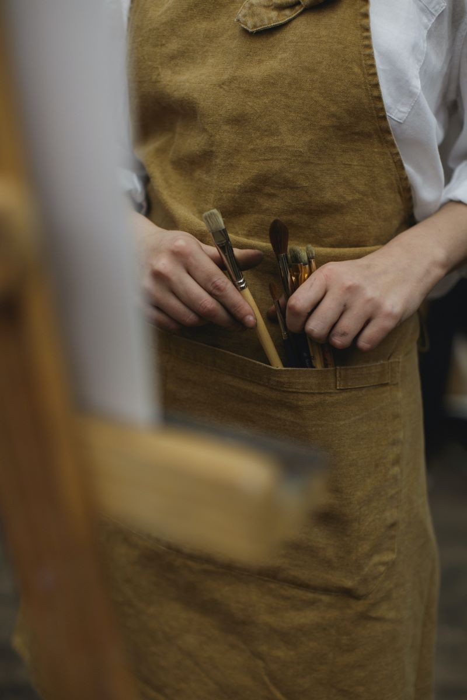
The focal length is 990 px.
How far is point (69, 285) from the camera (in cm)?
59.9
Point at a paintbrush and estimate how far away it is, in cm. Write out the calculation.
Pixel: (239, 279)
Endpoints: (209, 212), (278, 366)
Apparent size = √((278 - 209)² + (366 - 212)²) = 169 px
Physical size ≈ 14.9 cm
Distance = focal length × physical size / apparent size = 990 × 14.9 / 169 = 87.3 cm
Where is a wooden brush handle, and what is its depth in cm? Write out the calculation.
Pixel: (263, 332)
Endpoints: (246, 289), (277, 366)
Apparent size = √((277 - 246)² + (366 - 289)²) = 83 px
Physical size ≈ 7.5 cm
Distance = focal length × physical size / apparent size = 990 × 7.5 / 83 = 89.5 cm
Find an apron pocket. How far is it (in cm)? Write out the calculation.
Pixel: (323, 424)
Endpoints: (161, 332), (394, 557)
Apparent size = √((394 - 161)² + (557 - 332)²) = 324 px
Physical size ≈ 30.2 cm
Distance = focal length × physical size / apparent size = 990 × 30.2 / 324 = 92.3 cm
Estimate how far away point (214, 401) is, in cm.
95.3
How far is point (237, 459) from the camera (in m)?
0.565
